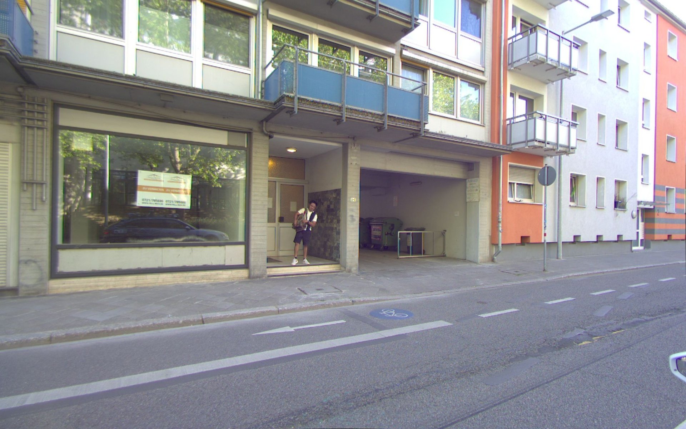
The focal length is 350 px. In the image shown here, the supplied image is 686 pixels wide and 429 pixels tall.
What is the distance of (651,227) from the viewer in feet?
61.8

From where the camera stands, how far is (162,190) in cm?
734

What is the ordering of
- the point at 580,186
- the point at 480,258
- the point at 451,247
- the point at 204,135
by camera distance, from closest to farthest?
1. the point at 204,135
2. the point at 480,258
3. the point at 451,247
4. the point at 580,186

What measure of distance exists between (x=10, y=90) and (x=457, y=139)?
9.97 meters

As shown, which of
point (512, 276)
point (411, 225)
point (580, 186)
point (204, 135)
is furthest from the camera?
point (580, 186)

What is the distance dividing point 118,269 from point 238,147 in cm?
344

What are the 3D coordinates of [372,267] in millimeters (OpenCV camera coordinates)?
(751, 1380, 9932)

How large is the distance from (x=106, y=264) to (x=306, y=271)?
4245 mm

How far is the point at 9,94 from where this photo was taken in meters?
6.13

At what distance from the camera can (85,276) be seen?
263 inches

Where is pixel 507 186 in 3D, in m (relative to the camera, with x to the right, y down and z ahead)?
(6.11, -1.13, 13.31)

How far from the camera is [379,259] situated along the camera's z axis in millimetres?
11399

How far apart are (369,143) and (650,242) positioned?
18829 mm

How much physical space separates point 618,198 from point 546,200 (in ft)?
20.7

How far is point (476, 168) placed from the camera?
477 inches

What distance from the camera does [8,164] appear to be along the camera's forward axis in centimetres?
611

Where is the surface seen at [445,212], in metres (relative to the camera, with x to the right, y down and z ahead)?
(3.86, -0.15, 13.55)

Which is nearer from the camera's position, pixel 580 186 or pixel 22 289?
pixel 22 289

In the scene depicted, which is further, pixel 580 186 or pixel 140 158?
pixel 580 186

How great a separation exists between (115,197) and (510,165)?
19.2 meters

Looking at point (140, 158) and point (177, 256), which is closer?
point (177, 256)

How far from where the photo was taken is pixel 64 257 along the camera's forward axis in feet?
21.4

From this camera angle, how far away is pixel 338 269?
9313mm
